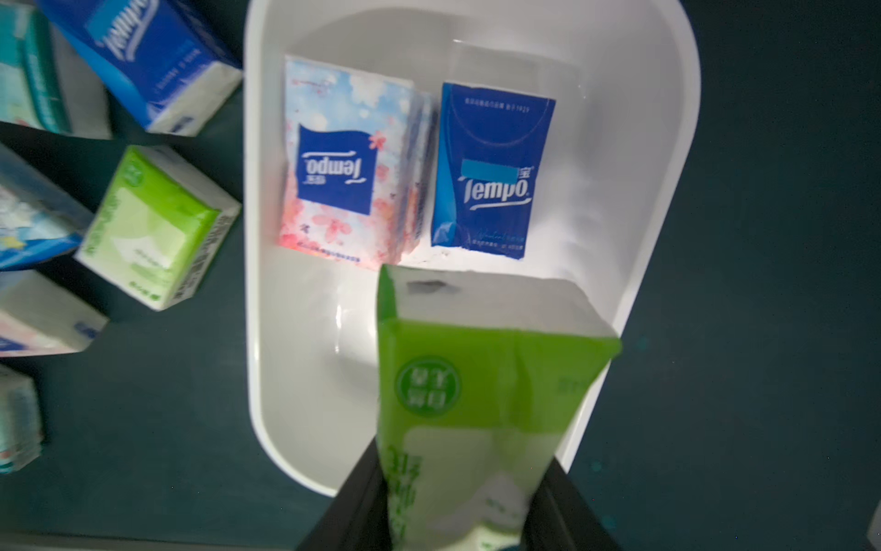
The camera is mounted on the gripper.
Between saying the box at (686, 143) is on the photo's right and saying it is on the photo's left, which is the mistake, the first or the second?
The second
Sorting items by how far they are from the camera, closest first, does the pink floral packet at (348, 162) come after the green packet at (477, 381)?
Yes
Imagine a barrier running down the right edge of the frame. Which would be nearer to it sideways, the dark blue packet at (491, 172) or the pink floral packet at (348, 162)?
The dark blue packet
